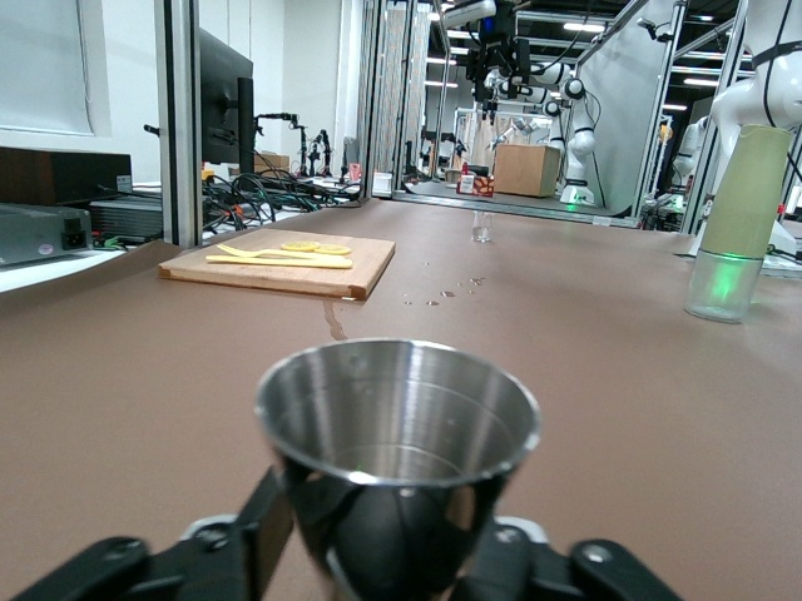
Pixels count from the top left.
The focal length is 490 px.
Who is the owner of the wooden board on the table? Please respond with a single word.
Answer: Unknown
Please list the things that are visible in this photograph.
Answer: In view are a metal cup, black gripper fingers, a wooden board with yellow items on it, a small clear glass, a green and clear container, a monitor, cables, cardboard boxes and white robot arms.
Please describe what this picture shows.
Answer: The picture shows a gripper with a shiny metal cup between its fingers above a brown-covered table in a robotics workspace, with a wooden board, a clear glass and white robot arms beyond it.
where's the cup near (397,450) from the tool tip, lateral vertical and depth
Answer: Right: 9mm, up: 30mm, back: 40mm.
